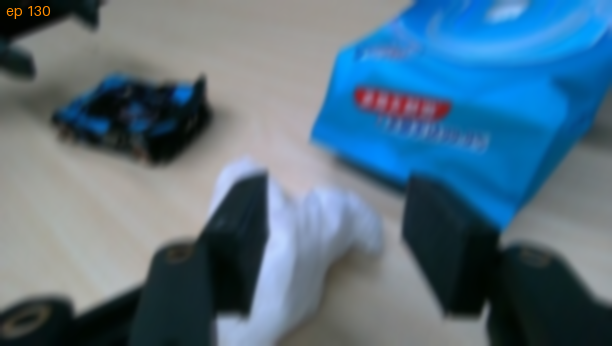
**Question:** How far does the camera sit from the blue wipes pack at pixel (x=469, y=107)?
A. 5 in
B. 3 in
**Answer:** A. 5 in

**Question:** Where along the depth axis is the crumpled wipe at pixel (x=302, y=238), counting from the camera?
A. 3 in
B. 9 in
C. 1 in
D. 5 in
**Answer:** D. 5 in

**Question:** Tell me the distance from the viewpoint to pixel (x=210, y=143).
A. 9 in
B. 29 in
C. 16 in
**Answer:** A. 9 in

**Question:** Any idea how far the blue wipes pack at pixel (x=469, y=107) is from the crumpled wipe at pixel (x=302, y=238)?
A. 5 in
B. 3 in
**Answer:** B. 3 in

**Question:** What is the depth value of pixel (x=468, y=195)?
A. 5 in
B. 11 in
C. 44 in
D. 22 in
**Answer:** A. 5 in

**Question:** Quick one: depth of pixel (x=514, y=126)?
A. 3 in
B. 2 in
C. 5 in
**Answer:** C. 5 in

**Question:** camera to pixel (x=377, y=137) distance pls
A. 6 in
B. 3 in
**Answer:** A. 6 in

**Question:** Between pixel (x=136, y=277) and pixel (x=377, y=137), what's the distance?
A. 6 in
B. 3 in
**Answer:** A. 6 in

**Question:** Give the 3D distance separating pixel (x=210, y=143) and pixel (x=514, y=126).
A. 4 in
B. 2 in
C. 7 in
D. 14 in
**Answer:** C. 7 in

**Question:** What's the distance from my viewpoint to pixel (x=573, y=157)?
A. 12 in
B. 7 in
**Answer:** B. 7 in

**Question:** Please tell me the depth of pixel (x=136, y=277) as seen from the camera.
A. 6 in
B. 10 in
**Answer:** A. 6 in

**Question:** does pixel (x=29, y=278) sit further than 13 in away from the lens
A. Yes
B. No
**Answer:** B. No

